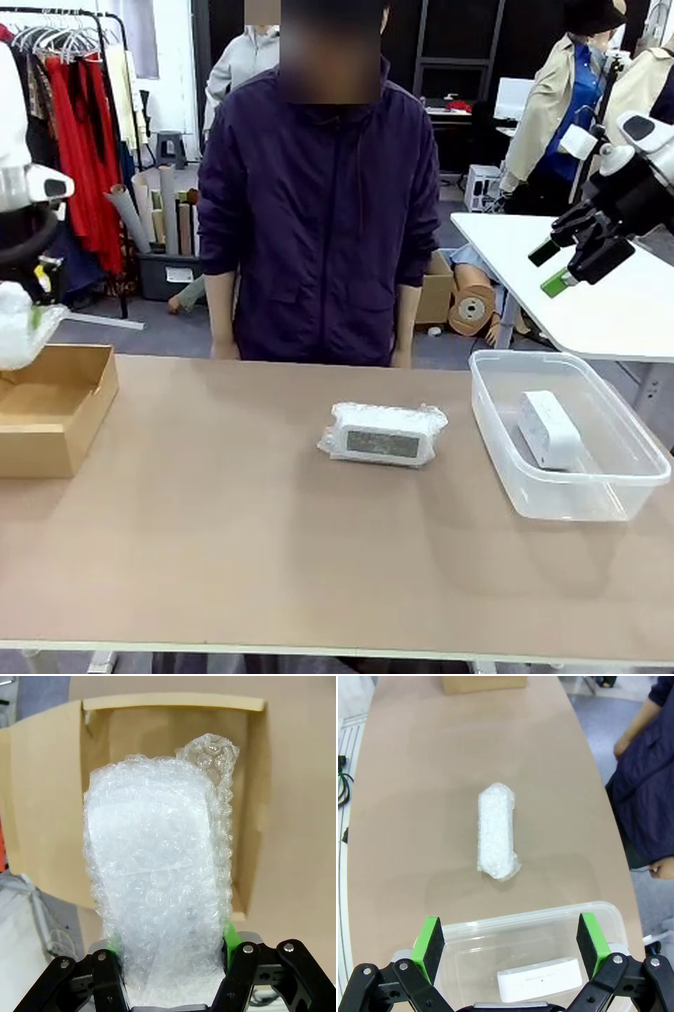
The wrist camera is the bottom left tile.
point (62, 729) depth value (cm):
24.0
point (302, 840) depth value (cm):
32.8
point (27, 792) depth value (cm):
29.9
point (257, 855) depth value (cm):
26.1
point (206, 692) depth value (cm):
28.0
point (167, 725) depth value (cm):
30.0
